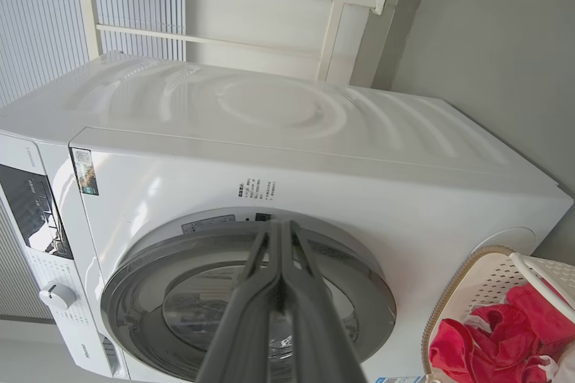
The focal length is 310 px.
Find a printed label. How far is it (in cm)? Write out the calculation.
Pixel: (258, 190)
Edge pixels: (239, 186), (274, 192)
Apparent size = √((274 - 239)² + (192 - 186)²) = 36 px
Physical size ≈ 4.8 cm
Distance from the camera = focal length · physical size / apparent size = 310 · 4.8 / 36 = 41.3 cm
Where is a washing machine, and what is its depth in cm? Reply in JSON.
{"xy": [154, 155], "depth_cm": 38.7}
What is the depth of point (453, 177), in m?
0.431
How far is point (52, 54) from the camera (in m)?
1.221
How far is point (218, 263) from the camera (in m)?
0.438
